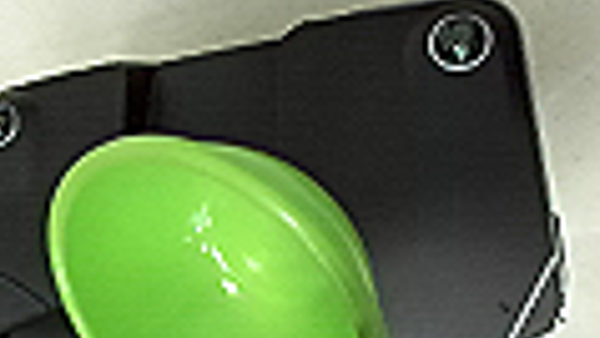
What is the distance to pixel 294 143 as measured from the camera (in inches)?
17.54

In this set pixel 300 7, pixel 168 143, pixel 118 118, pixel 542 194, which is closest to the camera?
pixel 168 143

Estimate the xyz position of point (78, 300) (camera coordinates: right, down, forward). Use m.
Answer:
(-0.078, 0.046, 0.160)

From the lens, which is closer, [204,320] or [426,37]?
[204,320]

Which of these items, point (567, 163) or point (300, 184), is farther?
point (567, 163)

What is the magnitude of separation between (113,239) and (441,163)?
0.310 metres

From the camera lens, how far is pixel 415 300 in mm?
393

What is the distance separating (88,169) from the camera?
0.155 metres

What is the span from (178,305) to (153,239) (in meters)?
0.027

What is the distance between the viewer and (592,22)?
0.645 meters

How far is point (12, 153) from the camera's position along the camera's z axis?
56.3 centimetres

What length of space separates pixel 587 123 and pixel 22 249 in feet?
2.463

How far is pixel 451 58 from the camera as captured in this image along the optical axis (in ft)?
1.357

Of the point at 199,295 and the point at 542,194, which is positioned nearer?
the point at 199,295

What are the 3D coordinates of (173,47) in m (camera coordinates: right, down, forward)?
(-0.231, -0.223, 0.842)

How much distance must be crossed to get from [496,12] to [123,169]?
1.243 ft

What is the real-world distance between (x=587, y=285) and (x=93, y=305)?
66.1 cm

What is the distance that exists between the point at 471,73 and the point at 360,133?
0.369ft

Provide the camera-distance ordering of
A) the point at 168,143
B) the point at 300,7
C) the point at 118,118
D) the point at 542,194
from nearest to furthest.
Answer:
the point at 168,143, the point at 542,194, the point at 118,118, the point at 300,7

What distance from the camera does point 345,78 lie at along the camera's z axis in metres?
0.444

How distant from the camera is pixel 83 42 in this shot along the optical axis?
2.955 ft

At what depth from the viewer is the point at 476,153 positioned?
0.401 m

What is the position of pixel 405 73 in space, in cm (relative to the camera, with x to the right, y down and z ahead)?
(9.9, -9.0, 42.8)
